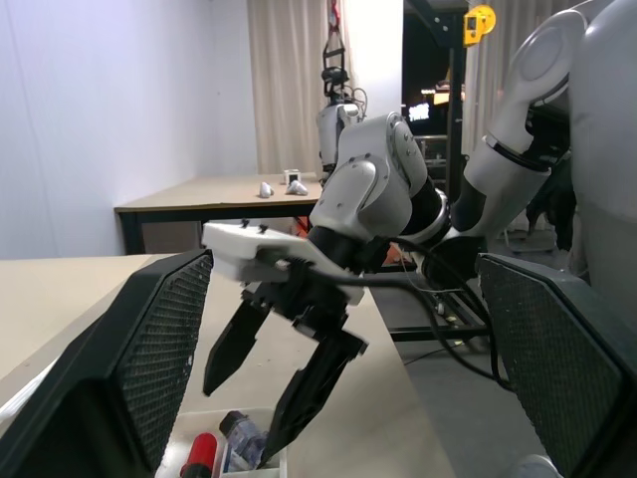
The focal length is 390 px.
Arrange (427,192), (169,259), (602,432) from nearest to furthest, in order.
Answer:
(602,432)
(169,259)
(427,192)

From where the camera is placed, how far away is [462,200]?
39.5 centimetres

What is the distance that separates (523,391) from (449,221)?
12.92 inches

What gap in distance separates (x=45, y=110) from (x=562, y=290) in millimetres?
1132

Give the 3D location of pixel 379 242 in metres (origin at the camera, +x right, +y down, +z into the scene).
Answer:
(0.045, -0.001, 0.289)

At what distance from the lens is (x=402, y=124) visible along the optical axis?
1.039 feet

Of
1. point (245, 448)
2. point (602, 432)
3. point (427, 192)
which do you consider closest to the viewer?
point (602, 432)

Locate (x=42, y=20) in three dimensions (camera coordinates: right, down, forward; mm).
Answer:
(-646, -528, 907)

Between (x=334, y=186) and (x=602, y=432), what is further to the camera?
(x=334, y=186)

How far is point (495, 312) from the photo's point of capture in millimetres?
96

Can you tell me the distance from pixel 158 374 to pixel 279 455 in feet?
0.70

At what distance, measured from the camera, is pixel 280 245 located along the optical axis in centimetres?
21.6

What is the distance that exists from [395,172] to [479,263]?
0.20 m

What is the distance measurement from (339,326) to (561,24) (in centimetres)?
29.4

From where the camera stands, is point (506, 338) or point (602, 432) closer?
point (602, 432)

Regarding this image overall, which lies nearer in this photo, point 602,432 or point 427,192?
point 602,432

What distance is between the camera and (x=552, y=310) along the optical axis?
0.07 m

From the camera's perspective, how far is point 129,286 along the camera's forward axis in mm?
72

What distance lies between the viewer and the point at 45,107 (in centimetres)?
90.8

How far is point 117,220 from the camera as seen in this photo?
1146 millimetres

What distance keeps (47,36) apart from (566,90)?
110.1 centimetres

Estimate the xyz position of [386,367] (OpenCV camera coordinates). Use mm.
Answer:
(62, 112, 356)

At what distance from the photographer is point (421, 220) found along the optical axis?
0.37m
